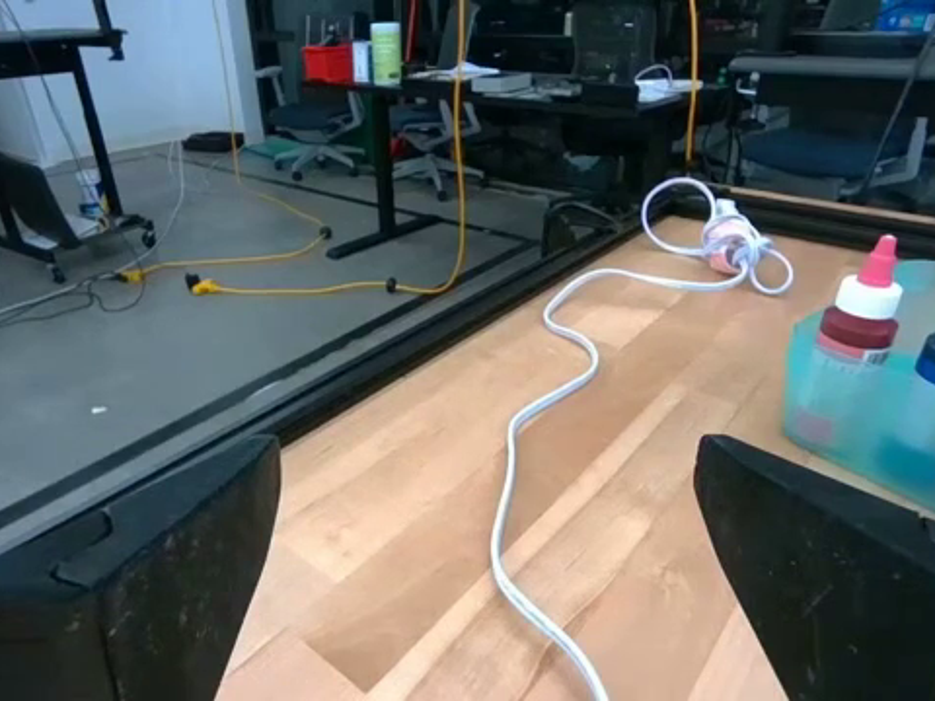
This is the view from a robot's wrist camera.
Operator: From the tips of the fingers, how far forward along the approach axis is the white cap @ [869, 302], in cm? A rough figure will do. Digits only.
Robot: 21
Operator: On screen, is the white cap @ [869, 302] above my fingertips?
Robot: yes
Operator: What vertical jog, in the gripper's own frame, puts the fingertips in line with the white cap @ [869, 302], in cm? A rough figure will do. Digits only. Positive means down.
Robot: 3
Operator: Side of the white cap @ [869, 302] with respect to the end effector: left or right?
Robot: right
